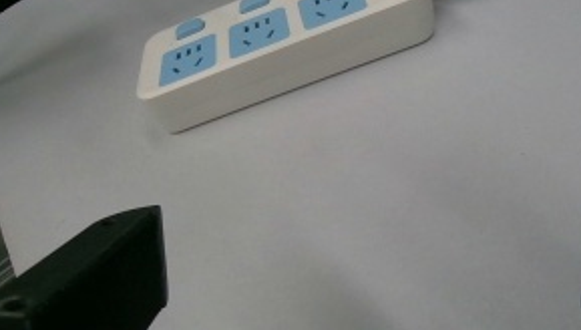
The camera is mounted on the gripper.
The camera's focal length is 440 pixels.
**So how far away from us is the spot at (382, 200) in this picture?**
18 cm

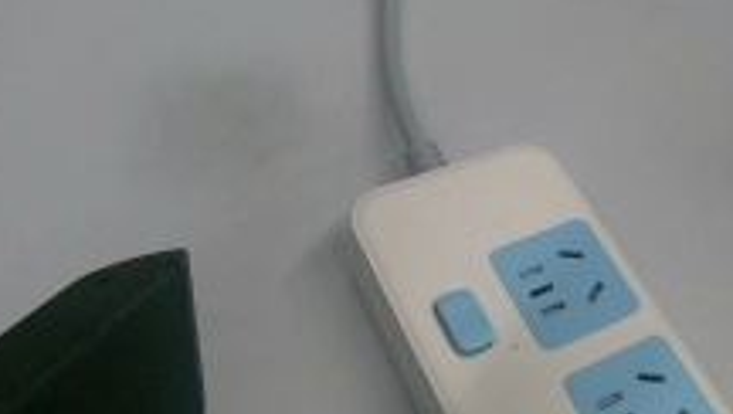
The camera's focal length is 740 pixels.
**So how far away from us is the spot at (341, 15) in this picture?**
30 cm

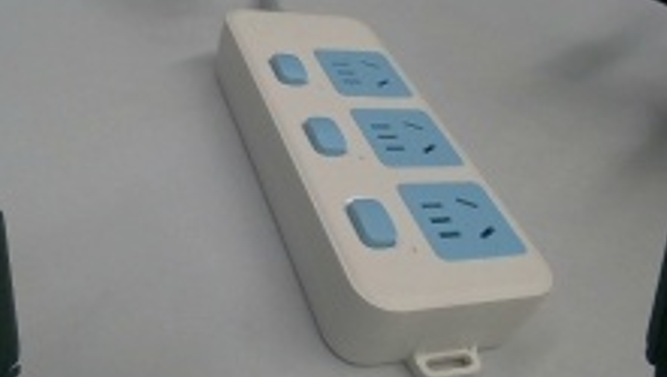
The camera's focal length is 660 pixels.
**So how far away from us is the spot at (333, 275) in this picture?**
19 cm

